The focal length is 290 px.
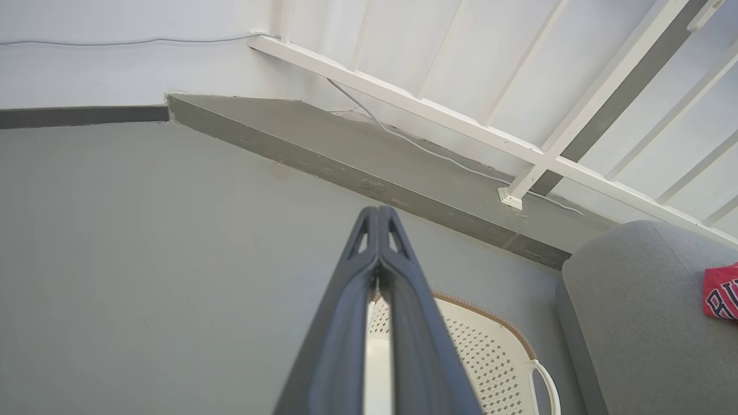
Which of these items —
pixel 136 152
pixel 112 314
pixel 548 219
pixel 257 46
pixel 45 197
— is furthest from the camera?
pixel 548 219

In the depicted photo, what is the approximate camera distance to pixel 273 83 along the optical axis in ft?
2.810

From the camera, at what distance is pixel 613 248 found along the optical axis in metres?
0.591

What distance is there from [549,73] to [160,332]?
1169mm

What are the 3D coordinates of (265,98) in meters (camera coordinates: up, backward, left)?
(0.337, -0.877, 0.319)

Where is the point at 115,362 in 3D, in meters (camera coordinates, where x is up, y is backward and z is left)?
(-0.220, -0.394, 0.358)

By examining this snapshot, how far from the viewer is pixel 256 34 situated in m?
0.722

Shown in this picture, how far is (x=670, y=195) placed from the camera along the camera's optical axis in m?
0.811

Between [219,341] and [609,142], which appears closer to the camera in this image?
[219,341]

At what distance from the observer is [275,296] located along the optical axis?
0.539 m

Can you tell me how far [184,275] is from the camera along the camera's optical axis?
0.511 m

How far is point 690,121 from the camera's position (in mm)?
873

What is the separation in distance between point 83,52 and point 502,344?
1.019m

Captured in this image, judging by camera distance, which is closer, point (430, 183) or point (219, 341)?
point (219, 341)

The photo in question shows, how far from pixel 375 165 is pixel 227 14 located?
51.7cm

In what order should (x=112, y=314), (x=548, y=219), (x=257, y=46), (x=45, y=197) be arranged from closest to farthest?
(x=112, y=314) → (x=45, y=197) → (x=257, y=46) → (x=548, y=219)

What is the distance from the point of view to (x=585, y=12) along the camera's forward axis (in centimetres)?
77.0

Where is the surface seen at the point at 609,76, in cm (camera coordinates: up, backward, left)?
(30.5, -65.0, -56.0)

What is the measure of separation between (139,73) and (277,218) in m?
0.484

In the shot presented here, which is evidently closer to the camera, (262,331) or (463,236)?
(262,331)

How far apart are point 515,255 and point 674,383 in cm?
47.2

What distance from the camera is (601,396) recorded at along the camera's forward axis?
1.642 ft

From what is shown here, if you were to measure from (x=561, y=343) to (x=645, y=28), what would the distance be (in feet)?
2.399
